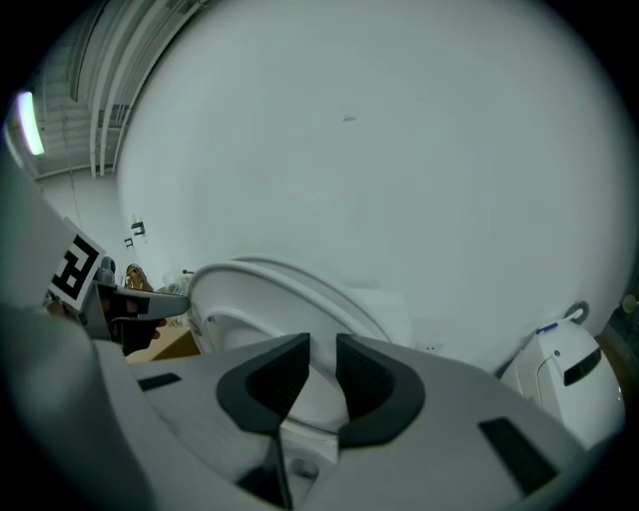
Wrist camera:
- How far back from the lens is pixel (413, 314)?
[A] 33.7 centimetres
[B] 49.2 centimetres
- [A]
- Which lies at the greater depth: pixel (185, 233) or pixel (407, 200)?
[A] pixel (407, 200)
[B] pixel (185, 233)
- [B]
- distance from camera to pixel (267, 213)?
[A] 23.7 centimetres
[B] 37.5 centimetres
- [B]
- Report the depth value at pixel (256, 130).
[A] 30.5 centimetres
[B] 13.9 centimetres
- [A]
- camera to pixel (293, 193) distance pls
[A] 33.5 centimetres
[B] 17.0 centimetres
- [A]
- What's the z-distance of pixel (306, 188) from the camera?
[A] 59.9 centimetres
[B] 32.1 centimetres
- [B]
- How far would I have to move to get from pixel (413, 314) to pixel (185, 233) in a straight line?
[A] 24.7 centimetres
[B] 12.8 centimetres
[C] 92.2 centimetres
[D] 47.8 centimetres
- [C]
